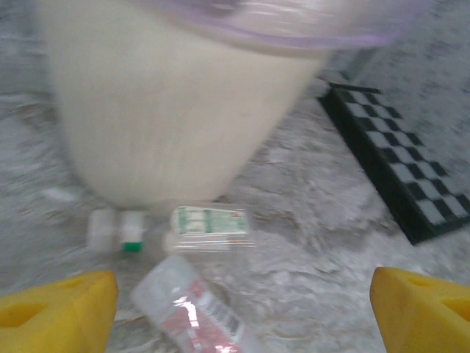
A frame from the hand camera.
What tool-frame translation puts the tip on the bin at <172, 88>? -> Left by 4.4 centimeters; up by 4.4 centimeters; forward by 11.8 centimeters
